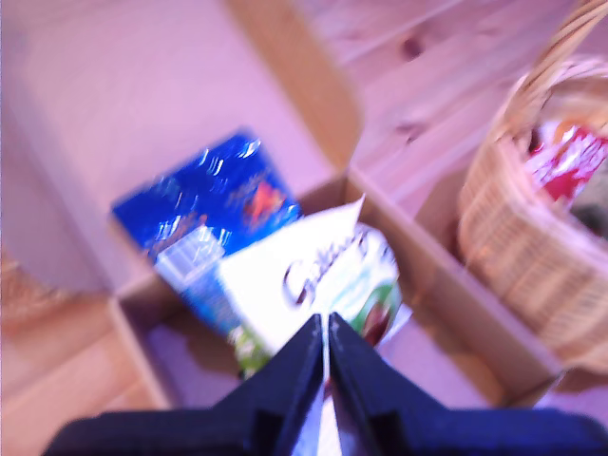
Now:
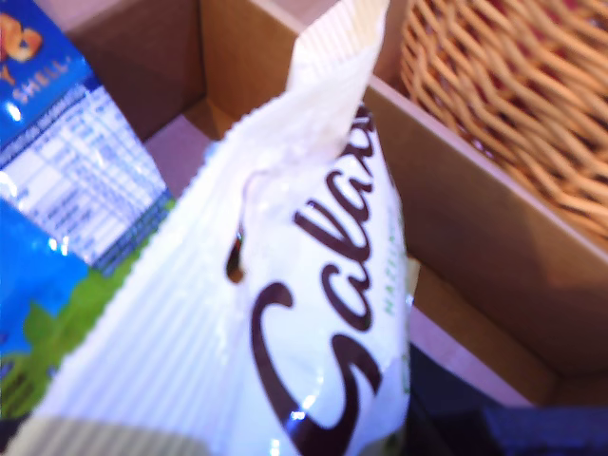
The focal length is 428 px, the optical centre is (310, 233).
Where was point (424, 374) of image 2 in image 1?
on the gripper
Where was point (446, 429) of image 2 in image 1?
on the gripper
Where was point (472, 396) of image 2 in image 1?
on the gripper
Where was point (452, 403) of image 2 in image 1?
on the gripper
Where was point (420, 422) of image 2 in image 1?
on the gripper
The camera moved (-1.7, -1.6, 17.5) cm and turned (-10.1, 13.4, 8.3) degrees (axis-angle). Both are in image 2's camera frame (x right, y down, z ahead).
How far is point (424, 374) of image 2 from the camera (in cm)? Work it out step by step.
Same point in image 1: it moves with the camera, so can't triangulate
Depth by eye ≈ 9.1 cm
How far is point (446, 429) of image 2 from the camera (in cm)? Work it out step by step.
Same point in image 1: it moves with the camera, so can't triangulate
Depth by eye ≈ 6.8 cm
